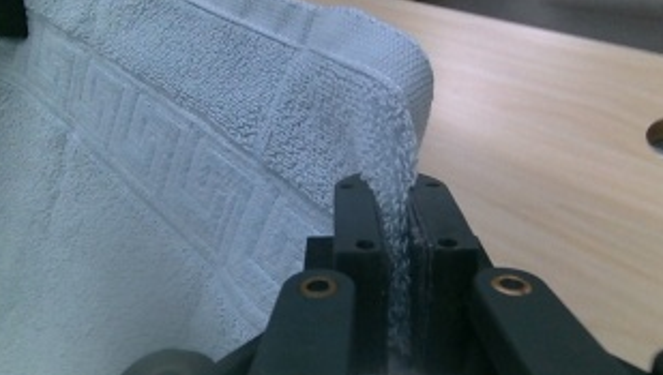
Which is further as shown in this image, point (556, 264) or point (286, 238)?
point (556, 264)

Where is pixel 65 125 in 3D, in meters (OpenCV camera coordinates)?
(-0.128, -0.030, 0.227)

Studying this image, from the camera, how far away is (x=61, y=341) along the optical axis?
21.8 centimetres

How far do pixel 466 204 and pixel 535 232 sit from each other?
0.04m

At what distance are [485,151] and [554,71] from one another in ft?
0.34

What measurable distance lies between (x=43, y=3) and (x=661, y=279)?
33.8cm

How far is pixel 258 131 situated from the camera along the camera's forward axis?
0.513 feet

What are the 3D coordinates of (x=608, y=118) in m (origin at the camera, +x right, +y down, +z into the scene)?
(0.186, -0.046, 0.306)

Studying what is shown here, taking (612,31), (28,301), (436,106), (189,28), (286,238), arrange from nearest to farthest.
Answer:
1. (286,238)
2. (189,28)
3. (28,301)
4. (436,106)
5. (612,31)

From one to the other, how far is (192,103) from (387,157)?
0.322ft

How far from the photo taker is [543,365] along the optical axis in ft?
0.17

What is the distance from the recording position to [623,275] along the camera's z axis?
0.749 feet

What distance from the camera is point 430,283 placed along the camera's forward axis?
7.7cm

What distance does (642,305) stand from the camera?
0.708ft

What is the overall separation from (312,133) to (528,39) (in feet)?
1.08

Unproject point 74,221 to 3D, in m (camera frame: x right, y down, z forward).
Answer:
(-0.120, 0.016, 0.219)

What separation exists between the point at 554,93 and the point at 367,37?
0.26 meters

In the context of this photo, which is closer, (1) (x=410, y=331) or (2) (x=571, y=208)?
(1) (x=410, y=331)

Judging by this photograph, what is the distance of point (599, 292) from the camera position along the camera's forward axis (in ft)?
0.74

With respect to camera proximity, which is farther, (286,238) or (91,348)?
(91,348)

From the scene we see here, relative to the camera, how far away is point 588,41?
373 millimetres

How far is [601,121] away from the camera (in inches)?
12.05

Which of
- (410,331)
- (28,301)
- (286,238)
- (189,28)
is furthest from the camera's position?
(28,301)
